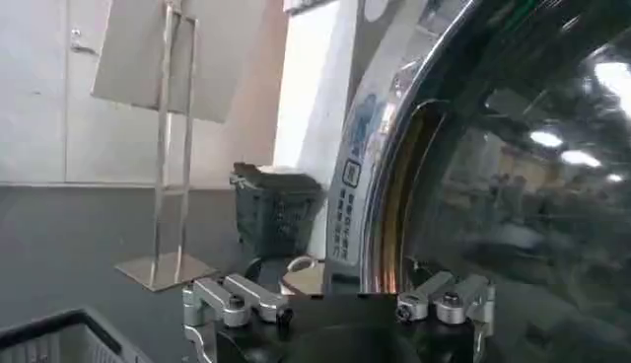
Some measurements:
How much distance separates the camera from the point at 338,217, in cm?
31.7 cm.
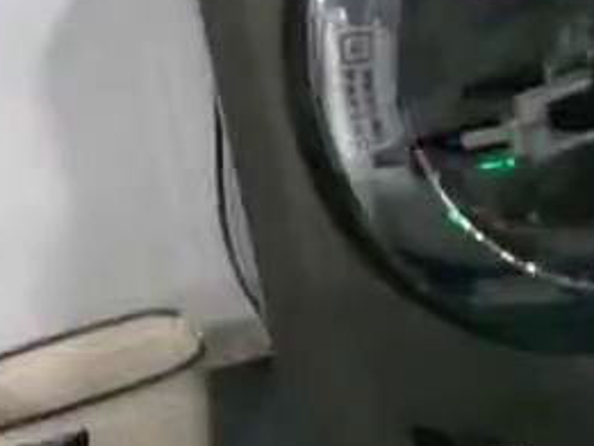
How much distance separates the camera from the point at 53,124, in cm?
133.4 cm.
